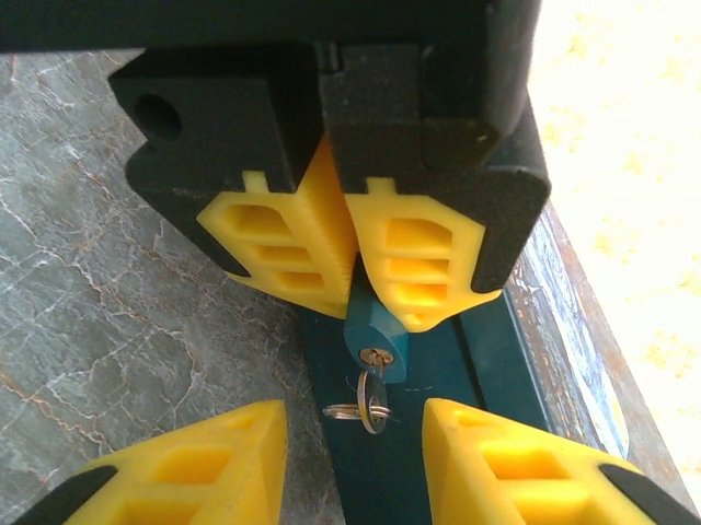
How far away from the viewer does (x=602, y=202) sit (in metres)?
0.488

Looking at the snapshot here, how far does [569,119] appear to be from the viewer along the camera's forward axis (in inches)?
19.25

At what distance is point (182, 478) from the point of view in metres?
0.074

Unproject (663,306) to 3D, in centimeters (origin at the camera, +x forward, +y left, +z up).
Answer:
(47.8, -34.8, -5.4)

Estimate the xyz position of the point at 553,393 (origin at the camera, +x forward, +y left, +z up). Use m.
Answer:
(0.112, -0.052, -0.035)

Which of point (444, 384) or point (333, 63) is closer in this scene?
point (333, 63)

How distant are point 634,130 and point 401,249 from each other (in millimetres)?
504

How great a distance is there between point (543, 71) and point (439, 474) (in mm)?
524

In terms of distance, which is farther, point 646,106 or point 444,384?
point 646,106

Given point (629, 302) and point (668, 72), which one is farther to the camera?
point (629, 302)

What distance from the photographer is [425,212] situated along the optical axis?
57mm

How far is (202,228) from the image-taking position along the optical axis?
7.0 centimetres

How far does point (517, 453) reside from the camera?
72 millimetres

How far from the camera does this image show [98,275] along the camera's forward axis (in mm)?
134

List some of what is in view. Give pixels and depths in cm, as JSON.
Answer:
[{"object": "padlock", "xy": [370, 326], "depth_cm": 9.0}]

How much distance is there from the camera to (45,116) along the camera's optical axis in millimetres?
139

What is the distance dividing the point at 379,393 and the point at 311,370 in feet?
0.229
